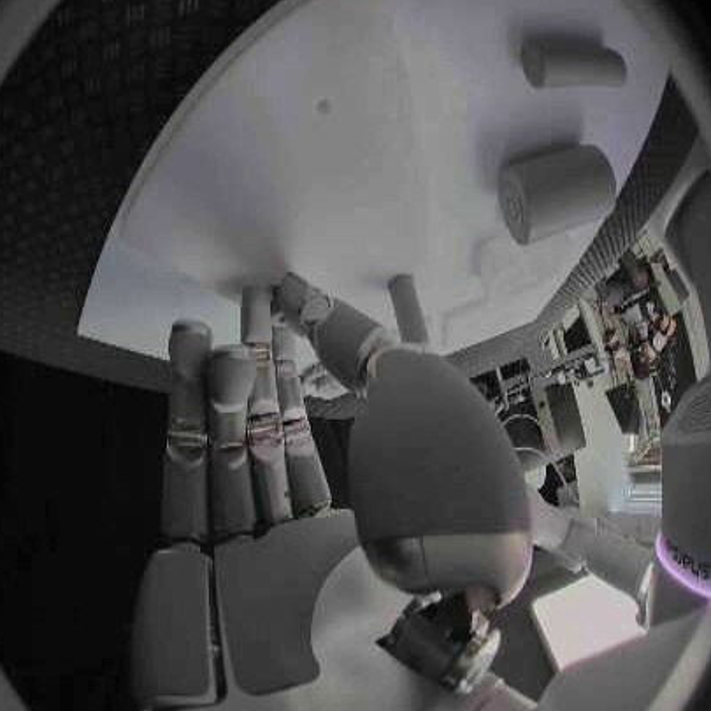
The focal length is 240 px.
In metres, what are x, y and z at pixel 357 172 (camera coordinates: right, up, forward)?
(0.002, 0.058, 0.084)

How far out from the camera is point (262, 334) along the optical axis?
4.24 inches

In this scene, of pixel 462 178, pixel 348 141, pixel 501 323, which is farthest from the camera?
pixel 501 323

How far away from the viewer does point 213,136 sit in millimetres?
54

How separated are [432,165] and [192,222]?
0.102m

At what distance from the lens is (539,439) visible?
1024 millimetres

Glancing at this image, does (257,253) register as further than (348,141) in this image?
Yes

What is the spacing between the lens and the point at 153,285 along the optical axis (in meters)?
0.098

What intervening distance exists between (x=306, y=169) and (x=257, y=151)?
0.061 feet

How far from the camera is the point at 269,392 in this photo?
0.323 feet

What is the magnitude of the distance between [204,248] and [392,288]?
0.336 ft

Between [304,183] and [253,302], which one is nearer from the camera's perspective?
[304,183]

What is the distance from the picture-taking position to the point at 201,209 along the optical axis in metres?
0.072

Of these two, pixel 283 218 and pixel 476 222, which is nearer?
pixel 283 218

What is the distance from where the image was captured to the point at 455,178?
0.097 metres

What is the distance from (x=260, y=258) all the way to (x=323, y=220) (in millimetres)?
33

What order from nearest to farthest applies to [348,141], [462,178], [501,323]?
[348,141] → [462,178] → [501,323]

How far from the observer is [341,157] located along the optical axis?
0.251ft

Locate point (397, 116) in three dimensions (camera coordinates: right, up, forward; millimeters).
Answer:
(17, 70, 70)

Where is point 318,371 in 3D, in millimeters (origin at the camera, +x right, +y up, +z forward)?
(-42, -14, 264)

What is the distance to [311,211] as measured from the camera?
91 mm

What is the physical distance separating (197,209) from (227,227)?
0.046 ft

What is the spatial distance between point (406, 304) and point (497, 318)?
0.205 meters
